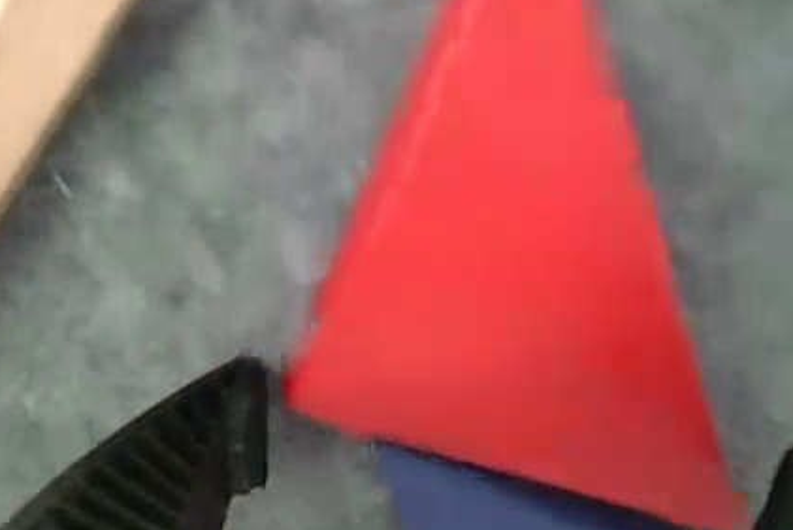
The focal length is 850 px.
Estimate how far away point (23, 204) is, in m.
0.117
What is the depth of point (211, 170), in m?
0.116
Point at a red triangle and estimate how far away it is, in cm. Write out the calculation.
Position in the image: (501, 331)
Edge pixels: (332, 275), (647, 185)
Span in pixels = √((647 - 332)² + (275 - 185)²) = 328 px
Physical span ≈ 4.3 cm
Depth = focal length × physical span / span in pixels = 850 × 4.3 / 328 = 11.1 cm
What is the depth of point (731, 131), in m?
0.117
